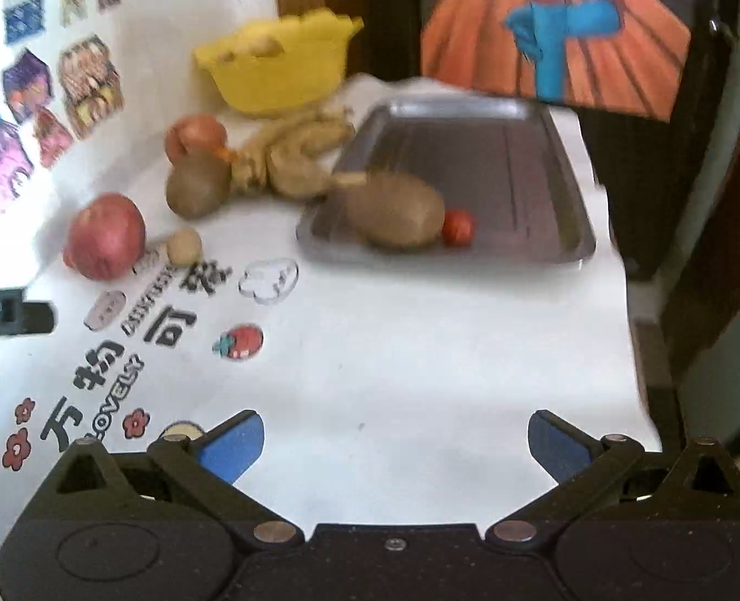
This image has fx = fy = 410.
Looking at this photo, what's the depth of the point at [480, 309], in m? roughly 0.234 m
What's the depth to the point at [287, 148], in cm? roughly 33.1 cm
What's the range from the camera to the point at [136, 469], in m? roughly 0.073 m
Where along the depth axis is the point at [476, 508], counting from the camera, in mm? roughly 155 mm
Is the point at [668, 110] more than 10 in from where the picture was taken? yes
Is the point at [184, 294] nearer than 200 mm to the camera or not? no
